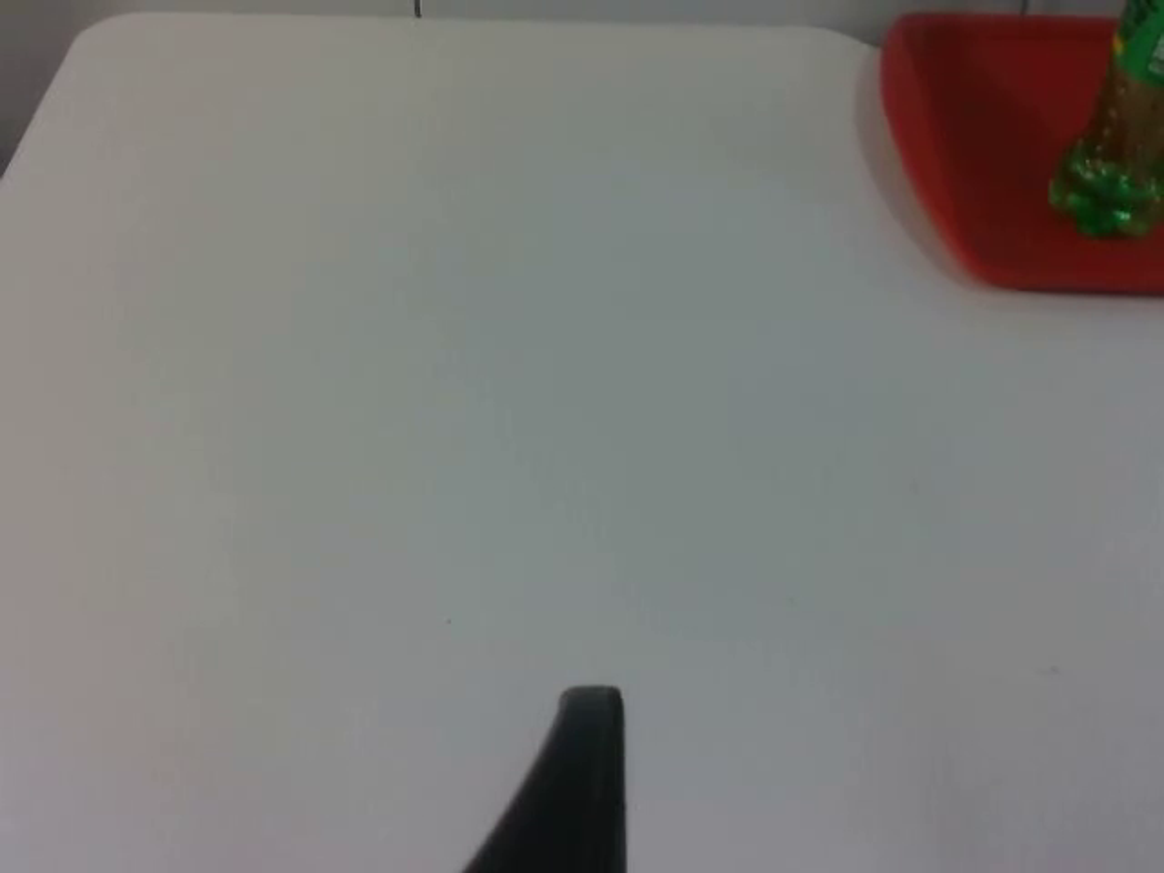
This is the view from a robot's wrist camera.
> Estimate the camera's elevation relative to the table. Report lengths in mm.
The camera is at 390mm.
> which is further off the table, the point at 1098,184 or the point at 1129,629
The point at 1098,184 is higher.
